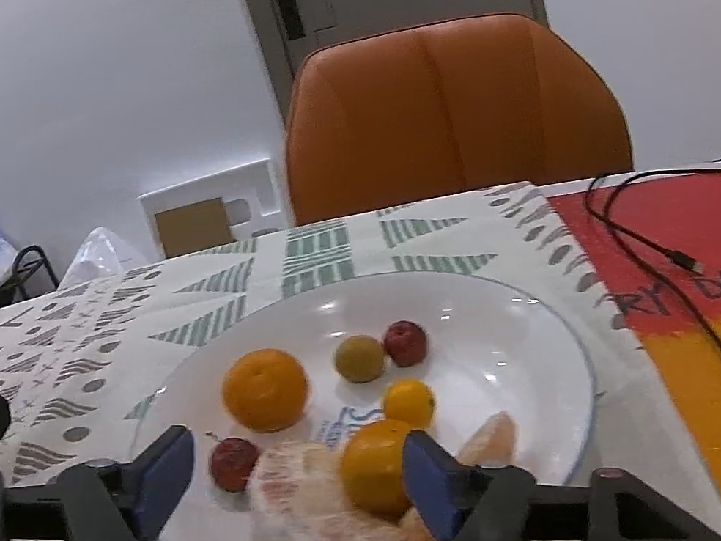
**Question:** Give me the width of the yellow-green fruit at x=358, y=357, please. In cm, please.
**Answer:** 2.6 cm

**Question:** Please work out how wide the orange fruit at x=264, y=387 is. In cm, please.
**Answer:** 4.3 cm

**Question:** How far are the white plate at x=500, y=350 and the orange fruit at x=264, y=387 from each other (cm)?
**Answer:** 11.9 cm

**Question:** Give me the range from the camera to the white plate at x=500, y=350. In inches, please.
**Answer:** 10.2 in

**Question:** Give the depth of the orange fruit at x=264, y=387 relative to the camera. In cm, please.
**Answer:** 26.6 cm

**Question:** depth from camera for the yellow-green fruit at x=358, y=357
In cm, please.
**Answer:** 28.7 cm

